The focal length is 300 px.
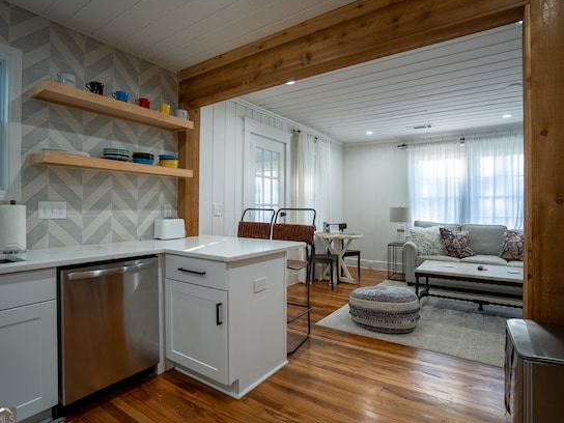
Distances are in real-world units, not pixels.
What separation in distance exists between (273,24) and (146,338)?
2.40 m

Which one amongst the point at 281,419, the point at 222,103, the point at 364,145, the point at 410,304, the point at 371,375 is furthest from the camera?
the point at 364,145

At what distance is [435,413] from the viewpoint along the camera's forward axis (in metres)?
1.79

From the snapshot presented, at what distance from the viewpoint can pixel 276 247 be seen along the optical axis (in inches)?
86.3

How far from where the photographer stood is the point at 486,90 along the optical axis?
338 centimetres

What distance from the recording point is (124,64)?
259 centimetres

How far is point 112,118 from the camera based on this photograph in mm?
2502

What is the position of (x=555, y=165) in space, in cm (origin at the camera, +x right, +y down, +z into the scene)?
(127, -21, 141)

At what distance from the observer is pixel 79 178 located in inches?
90.9

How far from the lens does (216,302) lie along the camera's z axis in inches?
74.6

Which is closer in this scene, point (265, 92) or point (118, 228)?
point (118, 228)

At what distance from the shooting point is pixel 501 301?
3.57 m

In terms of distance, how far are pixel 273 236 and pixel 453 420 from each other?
6.02 ft

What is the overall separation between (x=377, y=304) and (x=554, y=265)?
172 cm

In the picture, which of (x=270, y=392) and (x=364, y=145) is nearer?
(x=270, y=392)

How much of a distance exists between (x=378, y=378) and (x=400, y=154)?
180 inches

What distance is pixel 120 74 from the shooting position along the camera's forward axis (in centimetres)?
257

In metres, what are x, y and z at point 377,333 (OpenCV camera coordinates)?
(0.94, 1.19, 2.98)

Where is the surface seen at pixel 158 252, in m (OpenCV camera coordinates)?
(-0.87, 0.29, 2.14)

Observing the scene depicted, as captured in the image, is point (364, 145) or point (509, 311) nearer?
point (509, 311)

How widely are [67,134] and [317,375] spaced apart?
2.55m

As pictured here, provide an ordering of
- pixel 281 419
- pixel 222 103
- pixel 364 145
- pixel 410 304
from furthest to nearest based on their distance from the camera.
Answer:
pixel 364 145, pixel 222 103, pixel 410 304, pixel 281 419

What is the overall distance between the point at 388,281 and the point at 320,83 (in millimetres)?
3348
